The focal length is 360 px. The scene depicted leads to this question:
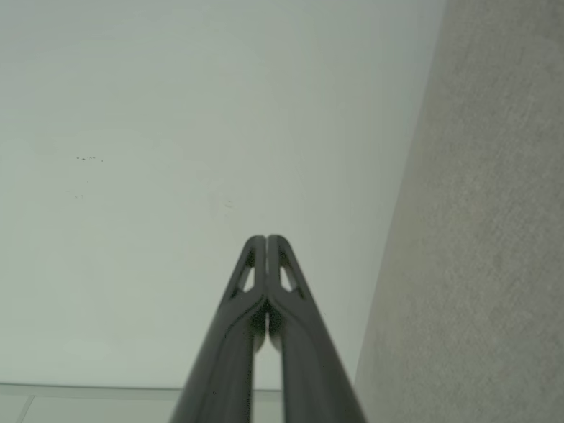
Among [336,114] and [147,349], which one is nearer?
[336,114]

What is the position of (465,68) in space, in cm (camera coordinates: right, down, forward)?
(13.3, -10.4, 26.3)

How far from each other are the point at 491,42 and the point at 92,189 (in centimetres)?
63.6

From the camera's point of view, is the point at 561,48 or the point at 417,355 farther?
the point at 417,355

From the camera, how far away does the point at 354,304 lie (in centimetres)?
80.1

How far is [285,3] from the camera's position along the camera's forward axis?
485 millimetres

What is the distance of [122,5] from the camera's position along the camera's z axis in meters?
0.481

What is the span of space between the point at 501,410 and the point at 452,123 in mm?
202

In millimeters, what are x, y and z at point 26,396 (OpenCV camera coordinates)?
(-684, 497, 864)

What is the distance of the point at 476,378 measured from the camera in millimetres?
238

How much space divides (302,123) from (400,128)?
0.513 feet

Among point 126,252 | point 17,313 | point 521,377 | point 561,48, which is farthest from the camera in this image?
point 17,313

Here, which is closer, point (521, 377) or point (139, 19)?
point (521, 377)

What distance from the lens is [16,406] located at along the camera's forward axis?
83.1 cm

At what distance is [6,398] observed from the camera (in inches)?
33.41

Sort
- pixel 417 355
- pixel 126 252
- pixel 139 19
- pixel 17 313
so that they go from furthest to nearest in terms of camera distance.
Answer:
pixel 17 313 > pixel 126 252 > pixel 139 19 > pixel 417 355

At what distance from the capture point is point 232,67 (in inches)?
20.73

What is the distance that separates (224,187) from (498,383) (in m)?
0.506

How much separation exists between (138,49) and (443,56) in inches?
16.45

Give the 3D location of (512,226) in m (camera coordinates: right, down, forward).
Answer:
(0.133, 0.009, 0.207)

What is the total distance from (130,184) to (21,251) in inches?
12.62

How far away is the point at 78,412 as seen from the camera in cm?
84.1

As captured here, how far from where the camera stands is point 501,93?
219 mm
